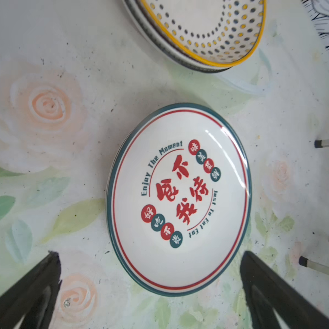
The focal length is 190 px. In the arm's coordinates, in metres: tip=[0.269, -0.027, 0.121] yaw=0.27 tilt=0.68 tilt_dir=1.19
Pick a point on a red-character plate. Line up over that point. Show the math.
Red-character plate: pixel (177, 199)
Spot straight below the gripper: (110, 224)
Error right in the picture ≈ 0.083 m
Error up in the picture ≈ 0.012 m
Picture right, in the arm's axes = (cos(yaw), sin(yaw)) = (cos(0.27), sin(0.27)) = (0.964, 0.267)
Picture up, in the arm's axes = (-sin(yaw), cos(yaw)) = (-0.267, 0.964)
Move = error right * picture right + error up * picture up = 0.083 * (0.964, 0.267) + 0.012 * (-0.267, 0.964) = (0.077, 0.034) m
New position = tip + move = (0.269, -0.027) + (0.077, 0.034) = (0.346, 0.007) m
Length of the move = sqrt(0.077^2 + 0.034^2) = 0.084 m
Lined up to begin with (within 0.02 m)? 0.084 >= 0.02, so no
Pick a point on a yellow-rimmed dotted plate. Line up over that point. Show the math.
Yellow-rimmed dotted plate: pixel (208, 30)
Spot straight below the gripper: (110, 224)
Error right in the picture ≈ 0.116 m
Error up in the picture ≈ 0.202 m
Picture right, in the arm's axes = (cos(yaw), sin(yaw)) = (cos(0.27), sin(0.27)) = (0.964, 0.267)
Picture up, in the arm's axes = (-sin(yaw), cos(yaw)) = (-0.267, 0.964)
Move = error right * picture right + error up * picture up = 0.116 * (0.964, 0.267) + 0.202 * (-0.267, 0.964) = (0.058, 0.226) m
New position = tip + move = (0.269, -0.027) + (0.058, 0.226) = (0.327, 0.199) m
Length of the move = sqrt(0.058^2 + 0.226^2) = 0.233 m
Lined up to begin with (within 0.02 m)? 0.233 >= 0.02, so no
